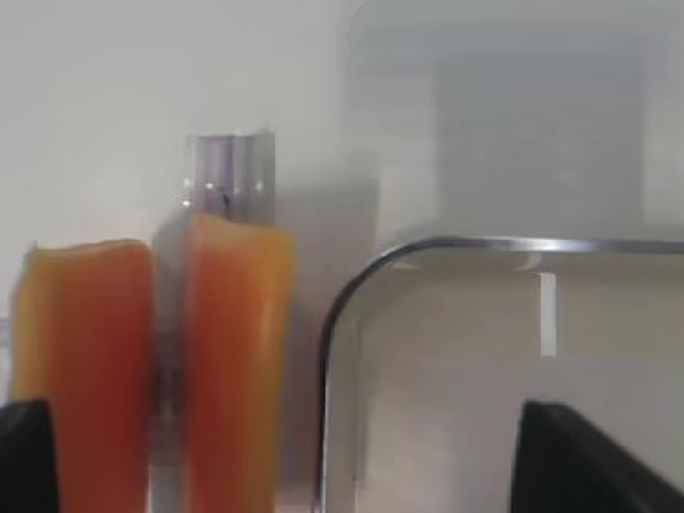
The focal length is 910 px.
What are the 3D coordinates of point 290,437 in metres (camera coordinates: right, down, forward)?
(-0.014, 0.048, 0.241)

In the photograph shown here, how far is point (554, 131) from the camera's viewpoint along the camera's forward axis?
0.759 feet

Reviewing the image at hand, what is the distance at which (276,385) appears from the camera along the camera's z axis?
0.490ft

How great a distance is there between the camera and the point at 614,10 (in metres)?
0.228

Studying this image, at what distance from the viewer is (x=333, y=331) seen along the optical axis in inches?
9.32

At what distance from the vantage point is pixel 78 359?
16.0 cm

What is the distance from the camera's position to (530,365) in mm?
240

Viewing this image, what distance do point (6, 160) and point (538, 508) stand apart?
6.74 inches

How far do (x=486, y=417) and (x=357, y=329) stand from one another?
0.040 m

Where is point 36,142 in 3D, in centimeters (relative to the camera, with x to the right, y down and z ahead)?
(-7.9, -3.0, 23.1)

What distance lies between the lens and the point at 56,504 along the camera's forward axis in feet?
0.402

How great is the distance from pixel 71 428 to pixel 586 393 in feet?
0.450

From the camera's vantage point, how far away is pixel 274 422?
151 mm

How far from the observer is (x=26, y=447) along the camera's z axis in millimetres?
107

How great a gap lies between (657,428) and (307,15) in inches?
5.41

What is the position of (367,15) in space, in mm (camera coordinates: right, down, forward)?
(6, -60, 228)

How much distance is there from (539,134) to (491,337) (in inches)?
2.08

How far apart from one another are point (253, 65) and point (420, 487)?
11.8cm
